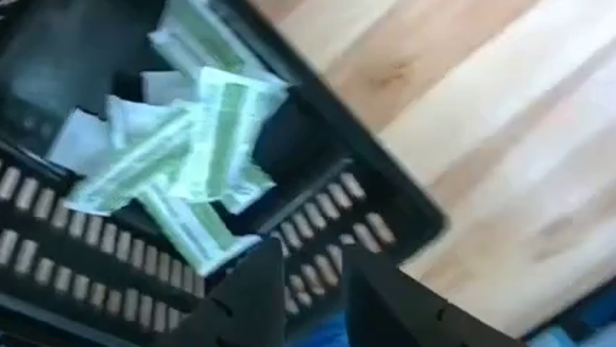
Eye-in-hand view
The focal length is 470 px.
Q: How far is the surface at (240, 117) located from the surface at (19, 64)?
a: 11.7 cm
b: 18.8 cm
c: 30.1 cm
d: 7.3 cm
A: d: 7.3 cm
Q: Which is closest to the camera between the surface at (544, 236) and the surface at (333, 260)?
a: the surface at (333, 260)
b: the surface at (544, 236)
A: a: the surface at (333, 260)
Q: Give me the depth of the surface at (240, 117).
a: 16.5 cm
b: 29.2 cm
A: a: 16.5 cm
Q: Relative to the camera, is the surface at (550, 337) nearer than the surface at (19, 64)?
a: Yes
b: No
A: b: No
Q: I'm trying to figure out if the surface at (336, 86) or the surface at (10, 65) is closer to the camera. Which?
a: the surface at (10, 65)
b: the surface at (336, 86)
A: a: the surface at (10, 65)
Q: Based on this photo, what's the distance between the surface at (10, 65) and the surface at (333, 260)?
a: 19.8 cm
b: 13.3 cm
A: b: 13.3 cm
